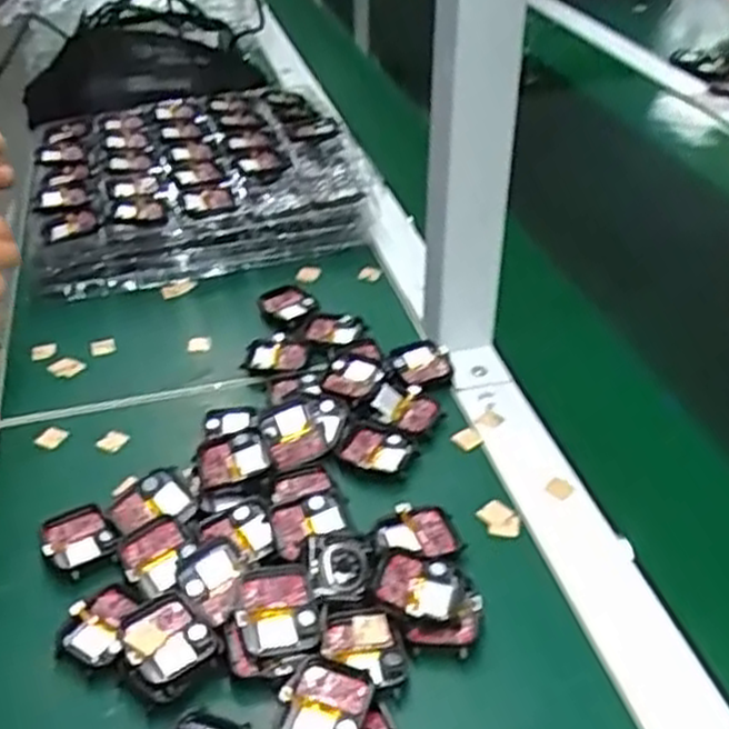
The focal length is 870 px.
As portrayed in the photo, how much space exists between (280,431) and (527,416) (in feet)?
0.516

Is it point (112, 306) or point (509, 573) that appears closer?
point (509, 573)

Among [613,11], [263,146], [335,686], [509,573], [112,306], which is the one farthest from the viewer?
[613,11]

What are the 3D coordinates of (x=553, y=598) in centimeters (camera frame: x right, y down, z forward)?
(9.7, 12.0, 45.1)

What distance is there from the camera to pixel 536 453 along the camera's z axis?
0.529 meters

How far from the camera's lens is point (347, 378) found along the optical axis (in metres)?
0.568

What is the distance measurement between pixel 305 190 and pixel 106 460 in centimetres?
30.2

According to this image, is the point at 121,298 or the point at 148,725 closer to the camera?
the point at 148,725

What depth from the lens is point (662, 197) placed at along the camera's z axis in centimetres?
141.8

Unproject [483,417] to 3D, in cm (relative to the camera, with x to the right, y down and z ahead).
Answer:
(7.7, 3.4, 56.1)

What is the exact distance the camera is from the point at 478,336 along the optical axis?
0.608m

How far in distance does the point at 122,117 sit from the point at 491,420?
1.609ft

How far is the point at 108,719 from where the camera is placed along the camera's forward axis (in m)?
0.401

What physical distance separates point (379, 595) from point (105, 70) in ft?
2.267

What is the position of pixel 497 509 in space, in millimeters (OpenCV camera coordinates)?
(75, 82, 498)

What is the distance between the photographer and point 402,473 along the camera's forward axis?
0.516 metres

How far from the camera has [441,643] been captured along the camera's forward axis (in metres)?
0.418

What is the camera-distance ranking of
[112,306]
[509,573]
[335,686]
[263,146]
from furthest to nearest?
1. [263,146]
2. [112,306]
3. [509,573]
4. [335,686]

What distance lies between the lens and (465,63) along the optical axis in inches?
19.24

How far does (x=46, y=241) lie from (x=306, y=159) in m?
0.230

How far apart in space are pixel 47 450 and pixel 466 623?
0.943 ft

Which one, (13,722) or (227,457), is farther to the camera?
(227,457)

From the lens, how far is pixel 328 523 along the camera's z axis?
0.467 m
